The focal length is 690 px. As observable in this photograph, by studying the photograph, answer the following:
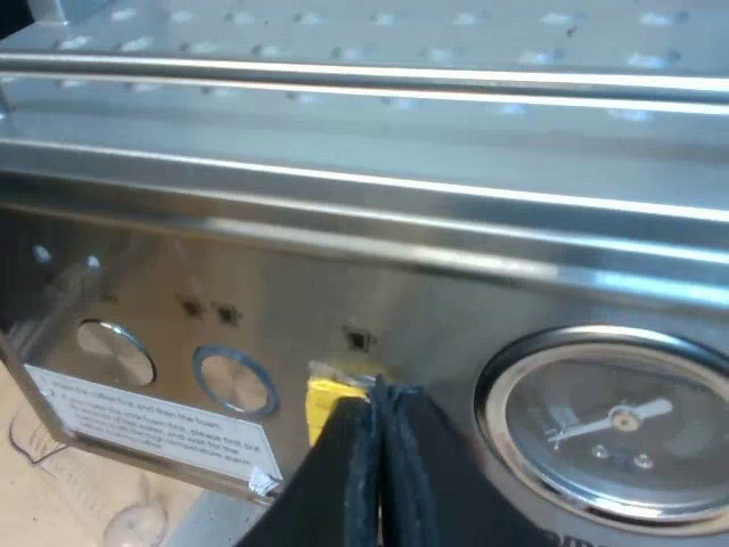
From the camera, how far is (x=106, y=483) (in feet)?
1.57

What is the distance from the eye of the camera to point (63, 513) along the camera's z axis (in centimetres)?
46.6

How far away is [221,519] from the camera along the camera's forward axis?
384 mm
